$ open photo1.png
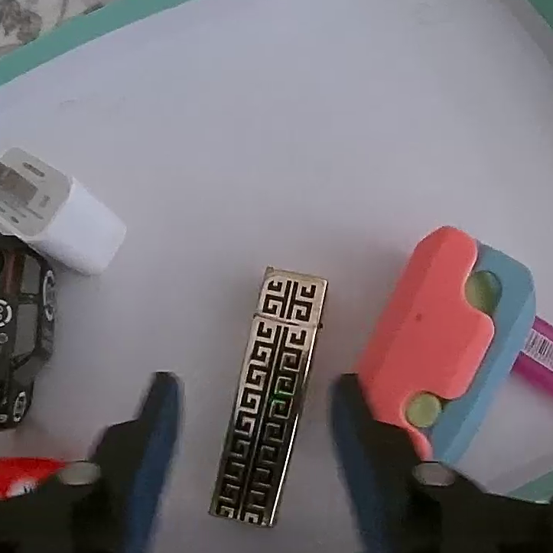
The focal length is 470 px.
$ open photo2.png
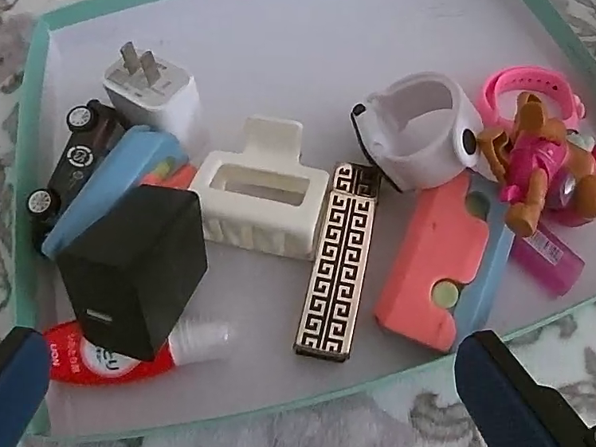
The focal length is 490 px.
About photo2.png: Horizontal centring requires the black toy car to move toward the right.
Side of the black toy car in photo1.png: left.
